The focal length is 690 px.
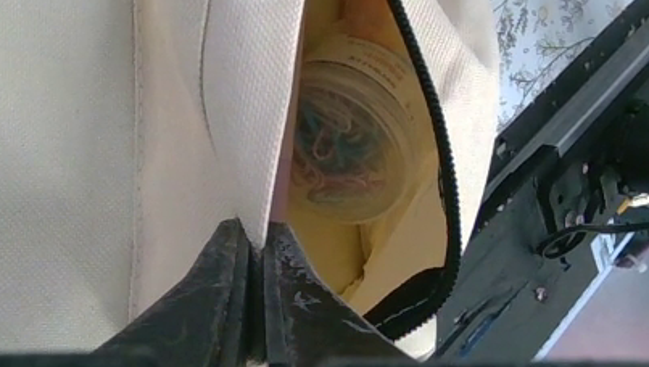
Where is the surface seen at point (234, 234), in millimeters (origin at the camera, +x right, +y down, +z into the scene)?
(-17, 9, 128)

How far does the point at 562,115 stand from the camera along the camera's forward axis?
1.557 feet

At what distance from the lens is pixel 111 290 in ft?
0.897

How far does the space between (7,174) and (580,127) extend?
1.243ft

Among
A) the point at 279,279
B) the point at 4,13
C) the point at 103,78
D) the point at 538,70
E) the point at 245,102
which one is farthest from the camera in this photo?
the point at 538,70

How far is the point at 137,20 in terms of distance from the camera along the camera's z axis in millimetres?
255

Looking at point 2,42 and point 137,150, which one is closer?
point 2,42

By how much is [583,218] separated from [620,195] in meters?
0.043

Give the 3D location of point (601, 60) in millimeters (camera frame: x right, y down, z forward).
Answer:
(192, -86, 494)

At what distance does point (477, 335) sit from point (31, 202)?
0.294 metres

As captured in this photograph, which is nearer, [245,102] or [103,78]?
[245,102]

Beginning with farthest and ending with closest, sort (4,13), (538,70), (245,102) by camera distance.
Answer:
(538,70) > (4,13) > (245,102)

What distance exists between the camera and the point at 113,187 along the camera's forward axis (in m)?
0.266

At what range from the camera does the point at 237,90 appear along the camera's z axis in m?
0.135

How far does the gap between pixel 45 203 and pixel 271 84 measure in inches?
5.96

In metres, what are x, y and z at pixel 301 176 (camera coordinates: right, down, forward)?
(-0.009, -0.003, 0.255)

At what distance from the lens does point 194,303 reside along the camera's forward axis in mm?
94

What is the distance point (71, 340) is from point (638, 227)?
0.418 m

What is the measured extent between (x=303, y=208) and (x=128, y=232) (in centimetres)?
7.3

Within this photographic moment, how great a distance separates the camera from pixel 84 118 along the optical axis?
0.253 m

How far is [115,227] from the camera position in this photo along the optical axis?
269 mm

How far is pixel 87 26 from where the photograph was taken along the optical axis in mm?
247

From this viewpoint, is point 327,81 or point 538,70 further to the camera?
point 538,70
